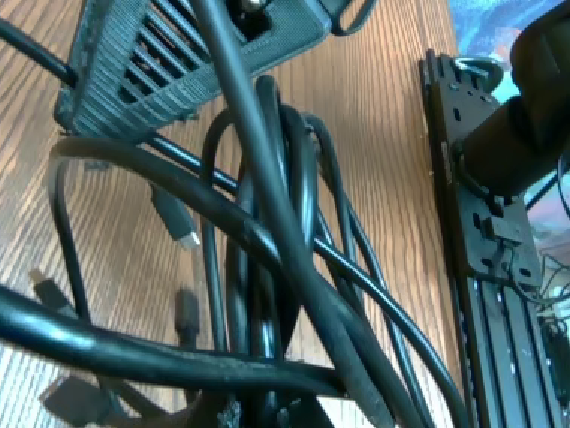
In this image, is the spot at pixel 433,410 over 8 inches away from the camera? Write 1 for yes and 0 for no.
1
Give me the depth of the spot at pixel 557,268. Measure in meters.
1.595 meters
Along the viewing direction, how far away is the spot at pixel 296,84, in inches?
16.5 inches
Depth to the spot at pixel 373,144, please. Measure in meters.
0.419 meters
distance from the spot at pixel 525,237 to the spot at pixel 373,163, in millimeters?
133 millimeters
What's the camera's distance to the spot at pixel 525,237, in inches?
15.4 inches
